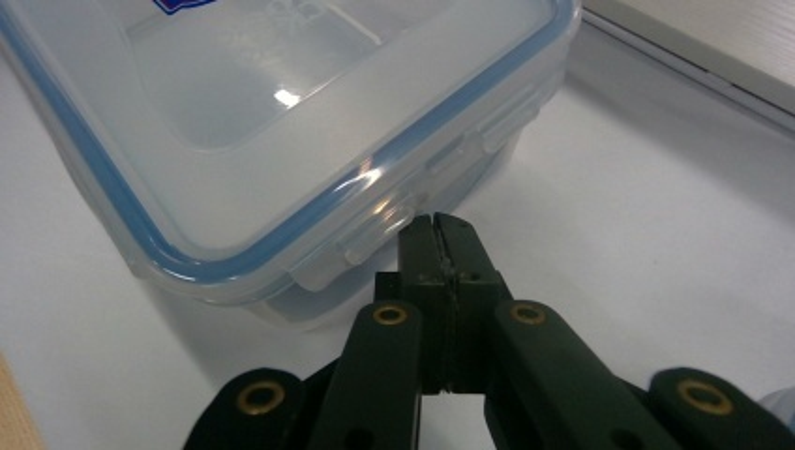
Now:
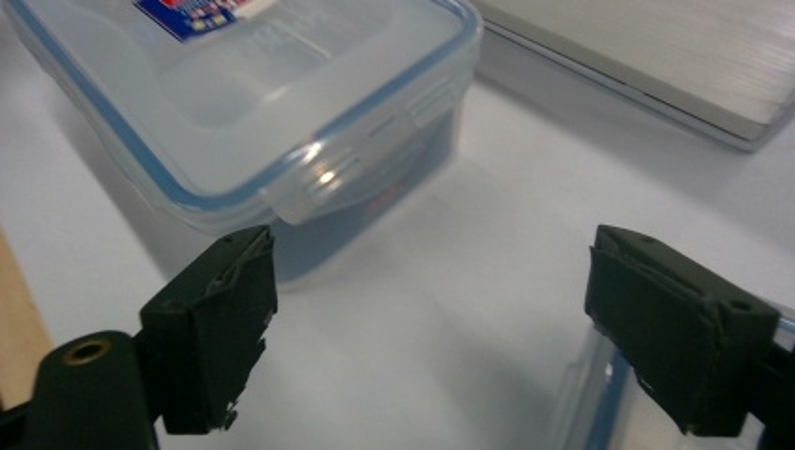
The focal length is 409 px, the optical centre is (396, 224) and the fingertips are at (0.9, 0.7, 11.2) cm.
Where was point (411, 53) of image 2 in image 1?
[483, 48]
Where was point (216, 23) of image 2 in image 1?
out of view
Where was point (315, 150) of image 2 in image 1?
[357, 193]
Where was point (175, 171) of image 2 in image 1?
[158, 214]
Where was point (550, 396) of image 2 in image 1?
out of view
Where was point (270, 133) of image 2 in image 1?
[293, 160]
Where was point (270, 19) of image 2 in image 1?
out of view
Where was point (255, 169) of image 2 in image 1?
[272, 216]
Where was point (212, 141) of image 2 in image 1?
[208, 167]
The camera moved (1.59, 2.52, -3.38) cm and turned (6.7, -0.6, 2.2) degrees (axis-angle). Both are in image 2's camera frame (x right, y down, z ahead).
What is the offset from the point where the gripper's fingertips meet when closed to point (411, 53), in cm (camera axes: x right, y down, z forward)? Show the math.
In image 1: (483, 48)
Lens distortion: small
With the camera's turn undone = (483, 48) rotated by (-6.7, 0.6, -2.2) degrees = (478, 99)
Parallax in x = 478 − 411 = 67 px
Pixels from centre = 478 − 396 = 82 px
Depth = (focal length × move right − pixels from centre × move ahead) / parallax = (409 × 1.59 − 82 × (-3.38)) / 67 = (650.31 − (-277.16)) / 67 = 927.47 / 67 = 13.8 cm
Right of the camera = (x − centre x) × depth / focal length = (411 − 396) × 13.8 / 409 = 0.5 cm
Down from the camera = (y − centre y) × depth / focal length = (53 − 224) × 13.8 / 409 = -5.8 cm
From the fingertips = (right, down, depth) − fingertips = (0.5, -5.8, 13.8) − (0.9, 0.7, 11.2) = (-0.4, -6.5, 2.6) cm
Is that point where the fingertips would close? no
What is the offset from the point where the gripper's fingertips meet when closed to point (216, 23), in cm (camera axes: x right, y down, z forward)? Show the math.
In image 1: out of view, so can't triangulate
Depth ≈ 15.8 cm
Right of the camera = (x − centre x) × depth / focal length = (216 − 396) × 15.8 / 409 = -7.0 cm
Down from the camera = (y − centre y) × depth / focal length = (23 − 224) × 15.8 / 409 = -7.8 cm
From the fingertips = (right, down, depth) − fingertips = (-7.0, -7.8, 15.8) − (0.9, 0.7, 11.2) = (-7.9, -8.5, 4.6) cm
Is that point where the fingertips would close? no
